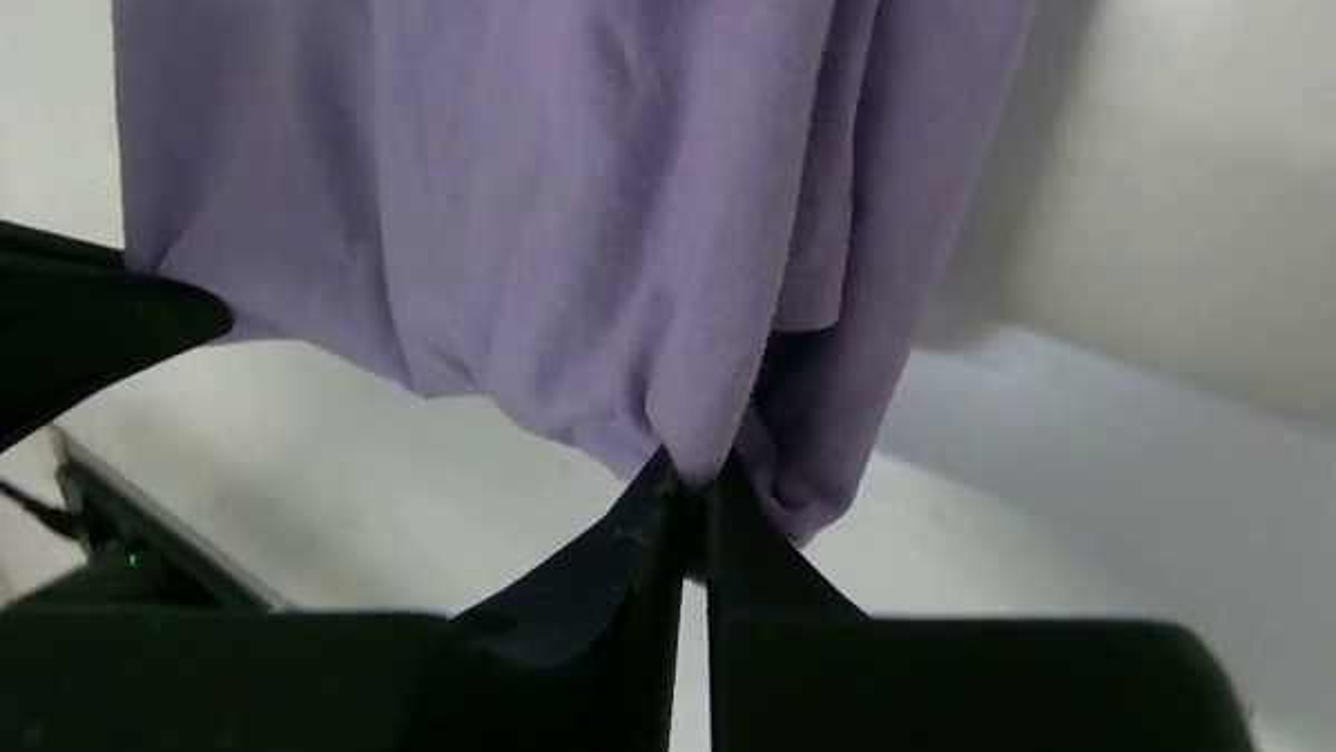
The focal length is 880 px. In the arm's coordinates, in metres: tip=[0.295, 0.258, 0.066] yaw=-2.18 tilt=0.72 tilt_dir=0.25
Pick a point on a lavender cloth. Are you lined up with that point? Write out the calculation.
Lavender cloth: pixel (583, 121)
Going straight down, the gripper lands at: (843, 354)
Offset right in the picture ≈ -0.027 m
Offset up in the picture ≈ 0.053 m
Picture right, in the arm's axes = (cos(yaw), sin(yaw)) = (cos(-2.18), sin(-2.18)) = (-0.572, -0.820)
Picture up, in the arm's axes = (-sin(yaw), cos(yaw)) = (0.820, -0.572)
Move = offset right * picture right + offset up * picture up = -0.027 * (-0.572, -0.820) + 0.053 * (0.820, -0.572) = (0.059, -0.008) m
Target = tip + move = (0.295, 0.258) + (0.059, -0.008) = (0.354, 0.250) m
Length of the move = sqrt(0.059^2 + (-0.008)^2) = 0.060 m
Lined up (within 0.02 m)? 0.060 >= 0.02, so no
